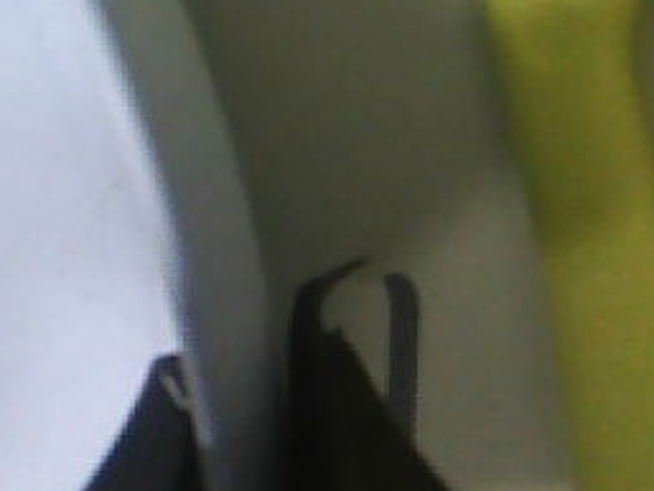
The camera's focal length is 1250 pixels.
> Work out how far point <59, 489> is from the camera's viewpoint.
15 centimetres
> depth of point <54, 263>
14 centimetres
> depth from camera for point <395, 194>
13 centimetres
> distance camera point <423, 44>
13 centimetres
> What depth does the camera see point <423, 438> at?
14 centimetres
> At what distance from the camera does point <291, 225> appear?
14 centimetres
